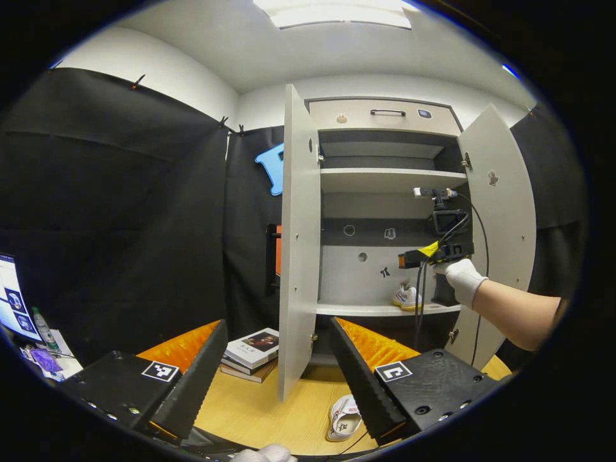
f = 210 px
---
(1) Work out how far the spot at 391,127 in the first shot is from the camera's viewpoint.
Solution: 20.0 inches
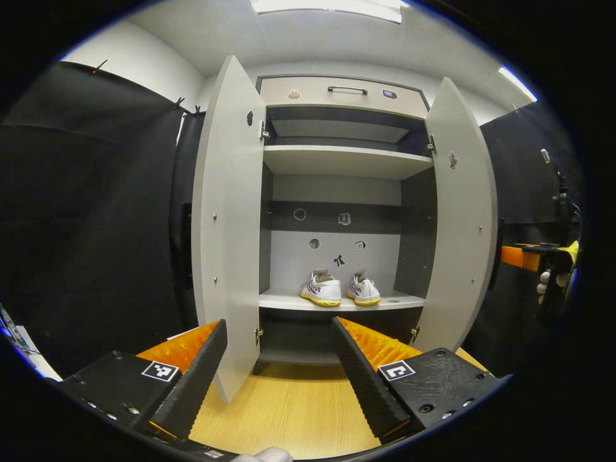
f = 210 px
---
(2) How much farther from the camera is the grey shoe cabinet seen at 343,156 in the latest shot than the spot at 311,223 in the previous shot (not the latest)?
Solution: 3.3 inches
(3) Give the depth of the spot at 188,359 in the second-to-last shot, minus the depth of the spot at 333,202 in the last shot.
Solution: -25.7 inches
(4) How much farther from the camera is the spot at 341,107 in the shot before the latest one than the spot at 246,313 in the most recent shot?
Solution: 5.9 inches
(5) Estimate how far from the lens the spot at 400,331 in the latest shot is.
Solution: 22.5 inches
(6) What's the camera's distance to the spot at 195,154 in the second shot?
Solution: 34.7 inches
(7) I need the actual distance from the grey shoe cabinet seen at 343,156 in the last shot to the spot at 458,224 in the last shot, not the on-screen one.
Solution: 13.2 inches
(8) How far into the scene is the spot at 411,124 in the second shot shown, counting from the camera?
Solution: 19.0 inches
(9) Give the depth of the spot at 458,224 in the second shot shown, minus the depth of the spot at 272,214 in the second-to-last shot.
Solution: -24.5 inches
